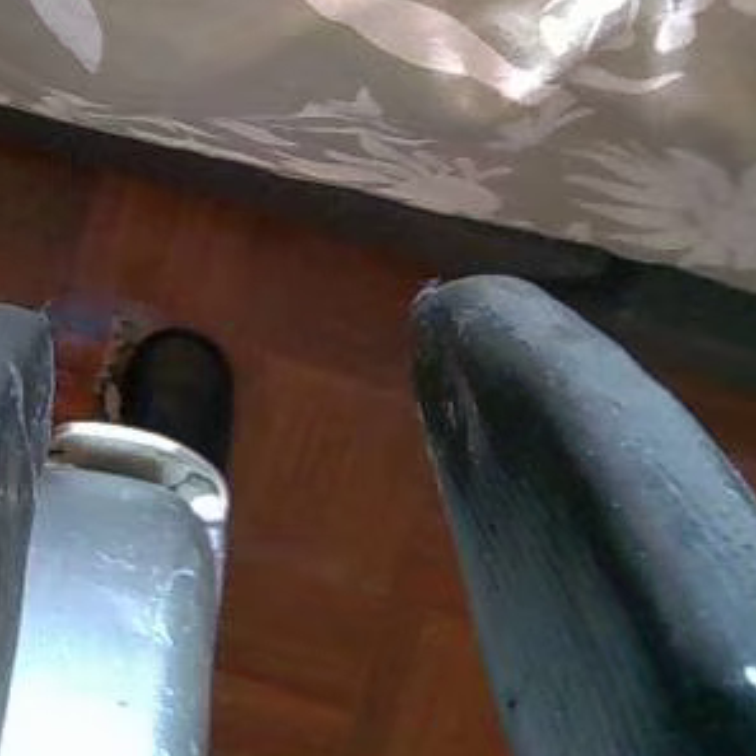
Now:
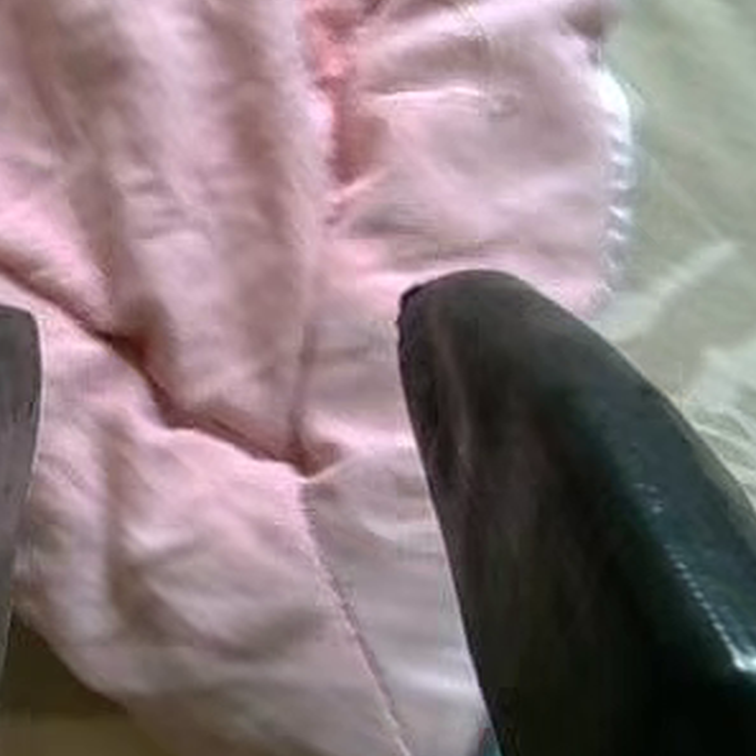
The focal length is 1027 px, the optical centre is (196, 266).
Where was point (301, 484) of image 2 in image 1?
out of view
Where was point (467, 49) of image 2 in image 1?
out of view
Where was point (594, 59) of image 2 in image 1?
out of view
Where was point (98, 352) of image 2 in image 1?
out of view
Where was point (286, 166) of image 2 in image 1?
out of view
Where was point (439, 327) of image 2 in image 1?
on the gripper
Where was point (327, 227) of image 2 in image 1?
out of view
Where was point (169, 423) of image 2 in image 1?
out of view
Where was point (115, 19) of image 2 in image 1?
out of view
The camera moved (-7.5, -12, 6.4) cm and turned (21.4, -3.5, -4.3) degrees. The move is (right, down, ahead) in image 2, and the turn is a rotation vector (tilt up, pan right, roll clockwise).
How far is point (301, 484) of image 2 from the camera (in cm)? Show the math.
Match in image 1: out of view, so can't triangulate
Estimated depth ≈ 14.2 cm
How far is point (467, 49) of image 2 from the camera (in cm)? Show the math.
Match in image 1: out of view, so can't triangulate
Estimated depth ≈ 16.8 cm
